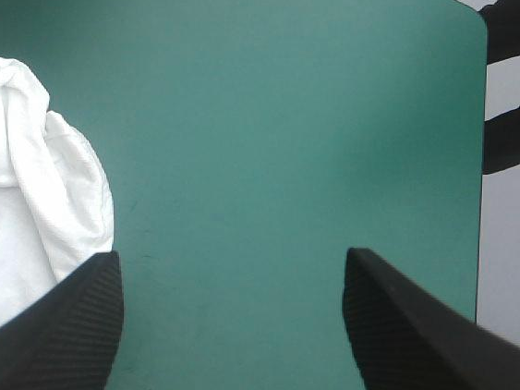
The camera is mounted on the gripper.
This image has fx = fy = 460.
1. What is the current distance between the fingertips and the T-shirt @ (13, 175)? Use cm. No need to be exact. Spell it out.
Thirty centimetres.
